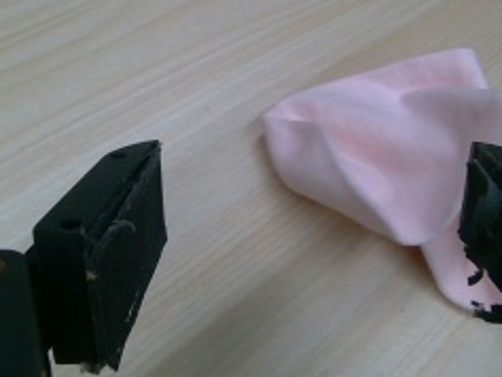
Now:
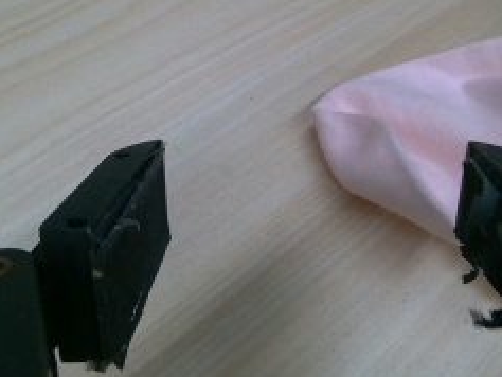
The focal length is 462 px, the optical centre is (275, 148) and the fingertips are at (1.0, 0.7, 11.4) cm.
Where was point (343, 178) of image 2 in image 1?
[287, 179]
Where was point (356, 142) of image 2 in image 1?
[299, 146]
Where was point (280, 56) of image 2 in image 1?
[236, 71]
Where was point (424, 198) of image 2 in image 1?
[355, 191]
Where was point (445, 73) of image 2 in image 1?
[385, 85]
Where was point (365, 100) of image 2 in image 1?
[310, 109]
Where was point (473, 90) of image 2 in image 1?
[409, 100]
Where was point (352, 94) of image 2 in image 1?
[299, 104]
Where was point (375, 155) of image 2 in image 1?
[312, 156]
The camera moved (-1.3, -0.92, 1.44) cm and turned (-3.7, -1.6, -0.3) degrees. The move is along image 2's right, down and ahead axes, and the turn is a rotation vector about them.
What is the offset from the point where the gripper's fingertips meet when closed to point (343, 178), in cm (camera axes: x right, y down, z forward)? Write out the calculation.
Same point in image 1: (287, 179)
Lens distortion: small
Corrected for the turn = (287, 179) rotated by (3.7, 1.6, 0.3) degrees = (300, 149)
Shift in x = 300 - 343 = -43 px
Pixels from centre = 300 - 275 = 25 px
Depth = (focal length * move right - pixels from centre * move ahead) / shift = (462 * (-1.3) - 25 * 1.44) / (-43) = (-600.6 - 36) / (-43) = -636.6 / (-43) = 14.8 cm
Right of the camera = (x - centre x) * depth / focal length = (343 - 275) * 14.8 / 462 = 2.2 cm
Down from the camera = (y - centre y) * depth / focal length = (178 - 148) * 14.8 / 462 = 1.0 cm
From the fingertips = (right, down, depth) - fingertips = (2.2, 1.0, 14.8) - (1.0, 0.7, 11.4) = (1.2, 0.3, 3.4) cm
Would closing now pinch that exact spot? no
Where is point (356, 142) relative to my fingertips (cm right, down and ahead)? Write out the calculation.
Same point in image 1: (299, 146)
Lens distortion: small
Corrected for the turn = (299, 146) rotated by (3.7, 1.6, 0.3) degrees = (312, 116)
Shift in x = 312 - 356 = -44 px
Pixels from centre = 312 - 275 = 37 px
Depth = (focal length * move right - pixels from centre * move ahead) / shift = (462 * (-1.3) - 37 * 1.44) / (-44) = (-600.6 - 53.28) / (-44) = -653.88 / (-44) = 14.9 cm
Right of the camera = (x - centre x) * depth / focal length = (356 - 275) * 14.9 / 462 = 2.6 cm
Down from the camera = (y - centre y) * depth / focal length = (142 - 148) * 14.9 / 462 = -0.2 cm
From the fingertips = (right, down, depth) - fingertips = (2.6, -0.2, 14.9) - (1.0, 0.7, 11.4) = (1.6, -0.9, 3.5) cm
Would closing now pinch that exact spot? no
